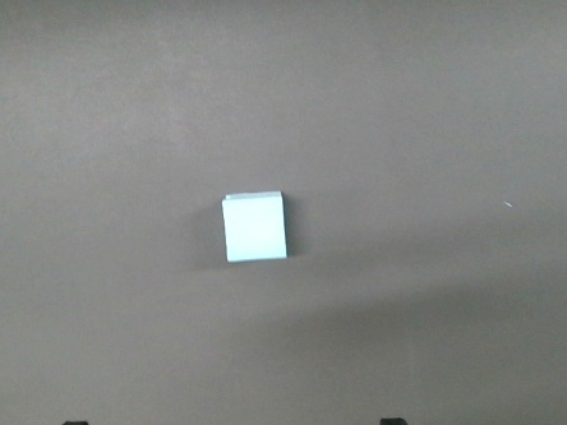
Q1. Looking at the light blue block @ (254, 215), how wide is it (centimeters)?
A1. I'd say 5.7 centimeters.

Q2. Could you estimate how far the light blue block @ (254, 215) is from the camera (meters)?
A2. 0.477 meters.

